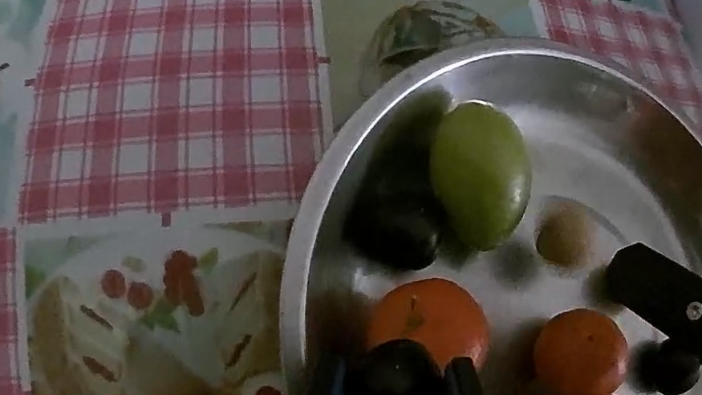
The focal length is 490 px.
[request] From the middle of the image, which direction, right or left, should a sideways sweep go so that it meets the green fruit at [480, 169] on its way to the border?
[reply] right
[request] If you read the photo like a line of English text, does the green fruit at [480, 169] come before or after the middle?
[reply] after
